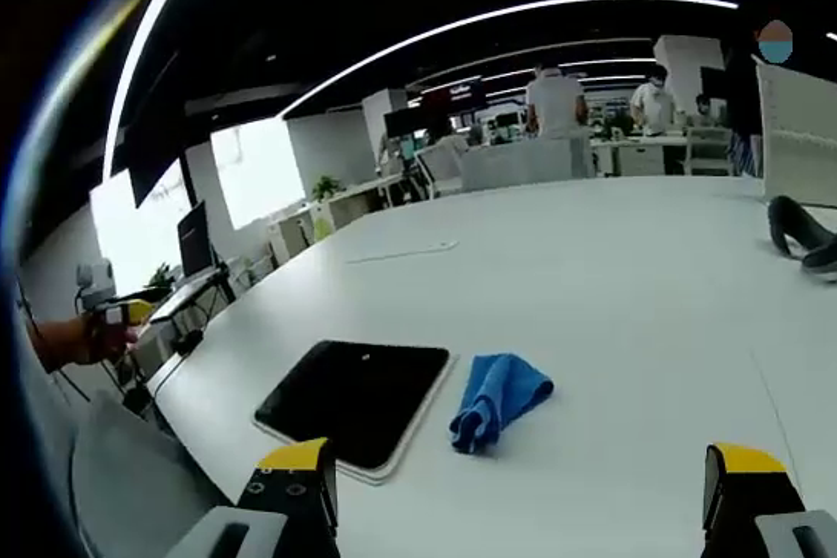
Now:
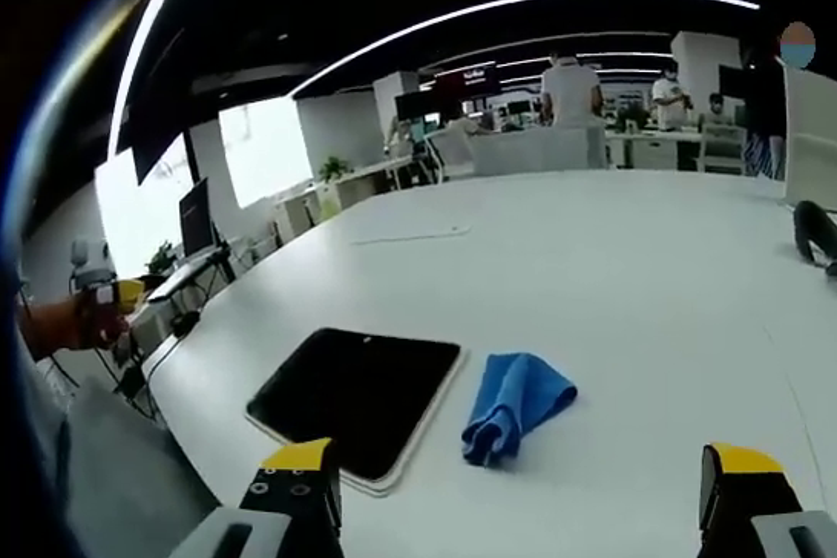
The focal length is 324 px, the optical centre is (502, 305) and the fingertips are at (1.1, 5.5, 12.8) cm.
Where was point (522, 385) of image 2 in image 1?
[502, 380]
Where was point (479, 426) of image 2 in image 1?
[463, 416]
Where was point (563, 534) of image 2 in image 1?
[543, 513]
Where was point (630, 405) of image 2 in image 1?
[606, 398]
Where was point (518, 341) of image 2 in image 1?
[502, 343]
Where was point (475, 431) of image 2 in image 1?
[460, 420]
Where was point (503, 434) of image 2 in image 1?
[484, 422]
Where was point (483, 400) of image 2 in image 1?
[468, 396]
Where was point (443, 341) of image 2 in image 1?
[433, 346]
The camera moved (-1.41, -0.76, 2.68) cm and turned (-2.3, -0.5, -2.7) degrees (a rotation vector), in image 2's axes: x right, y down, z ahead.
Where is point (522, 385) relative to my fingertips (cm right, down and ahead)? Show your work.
Same point in image 1: (502, 380)
Lens distortion: small
Without the rotation = (502, 380) rotated by (2.3, 0.5, 2.7) degrees = (502, 366)
Shift in x = 502 - 522 = -20 px
Pixels from centre = 502 - 502 = 0 px
Depth = (focal length * move right - pixels from centre * move ahead) / shift = (324 * (-1.41) - 0 * 2.68) / (-20) = (-456.84 - 0) / (-20) = -456.84 / (-20) = 22.8 cm
Right of the camera = (x - centre x) * depth / focal length = (522 - 502) * 22.8 / 324 = 1.4 cm
Down from the camera = (y - centre y) * depth / focal length = (385 - 305) * 22.8 / 324 = 5.6 cm
From the fingertips = (right, down, depth) - fingertips = (1.4, 5.6, 22.8) - (1.1, 5.5, 12.8) = (0.3, 0.1, 10.0) cm
Is that point where the fingertips would close? no
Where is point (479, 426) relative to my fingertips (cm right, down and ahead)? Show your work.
Same point in image 1: (463, 416)
Lens distortion: small
Without the rotation = (463, 416) rotated by (2.3, 0.5, 2.7) degrees = (462, 400)
Shift in y = 400 - 426 = -26 px
Pixels from centre = 400 - 305 = 95 px
Depth = (focal length * move down - pixels from centre * move ahead) / shift = (324 * (-0.76) - 95 * 2.68) / (-26) = (-246.24 - 254.6) / (-26) = -500.84 / (-26) = 19.3 cm
Right of the camera ≈ -1.5 cm
Down from the camera ≈ 7.6 cm
From the fingertips = (right, down, depth) - fingertips = (-1.5, 7.6, 19.3) - (1.1, 5.5, 12.8) = (-2.6, 2.1, 6.5) cm
Is that point where the fingertips would close? no
